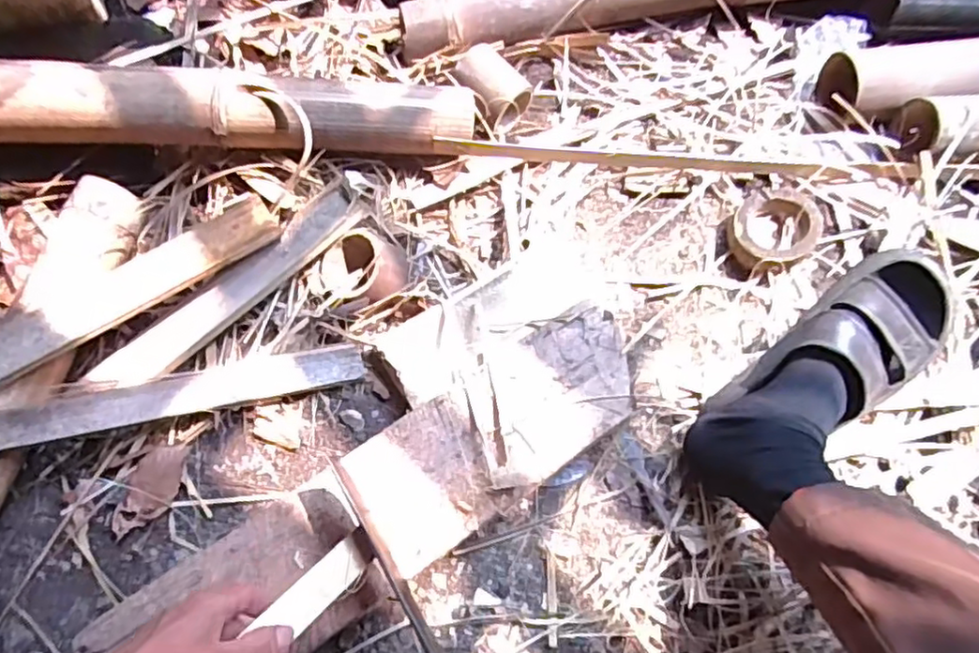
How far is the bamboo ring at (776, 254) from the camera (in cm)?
69.7
